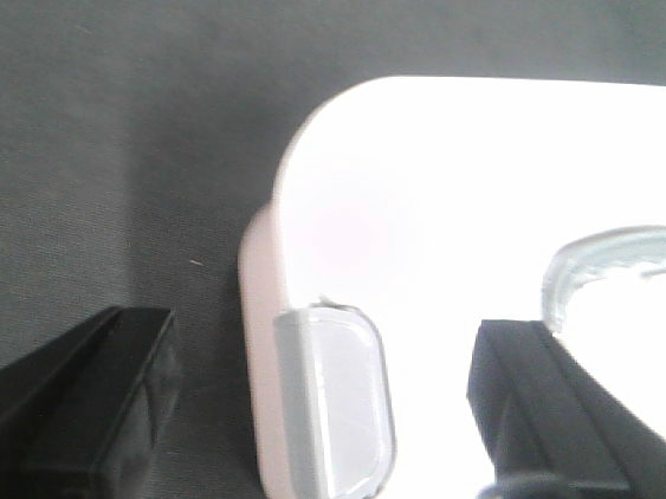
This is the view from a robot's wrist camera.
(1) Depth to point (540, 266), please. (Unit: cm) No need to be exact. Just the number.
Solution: 21
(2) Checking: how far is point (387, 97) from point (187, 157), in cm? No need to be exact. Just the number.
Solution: 16
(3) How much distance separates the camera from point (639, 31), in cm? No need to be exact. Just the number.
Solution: 50
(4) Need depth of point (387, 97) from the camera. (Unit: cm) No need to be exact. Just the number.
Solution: 21
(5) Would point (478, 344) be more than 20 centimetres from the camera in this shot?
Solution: no
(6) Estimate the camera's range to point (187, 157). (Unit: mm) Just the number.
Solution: 332
